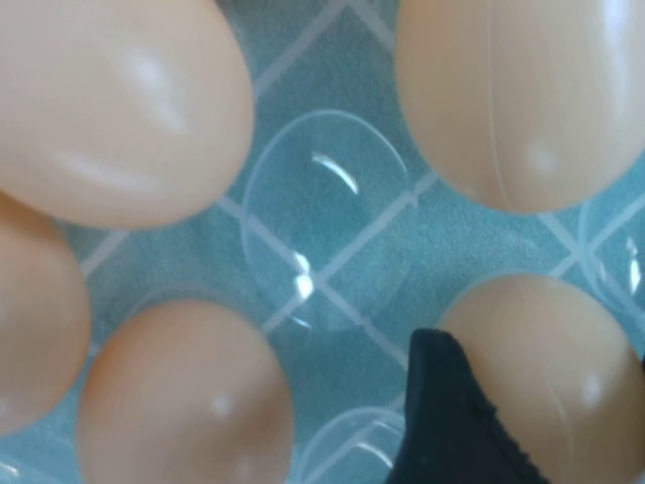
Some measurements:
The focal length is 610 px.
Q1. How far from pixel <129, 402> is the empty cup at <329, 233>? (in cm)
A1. 5.6

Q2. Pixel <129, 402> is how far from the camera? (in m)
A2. 0.113

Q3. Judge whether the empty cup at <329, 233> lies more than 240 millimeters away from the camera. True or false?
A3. false

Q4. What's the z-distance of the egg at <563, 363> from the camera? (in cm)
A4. 11.2

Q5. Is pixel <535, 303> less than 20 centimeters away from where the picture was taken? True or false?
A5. true

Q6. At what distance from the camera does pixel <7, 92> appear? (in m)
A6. 0.085

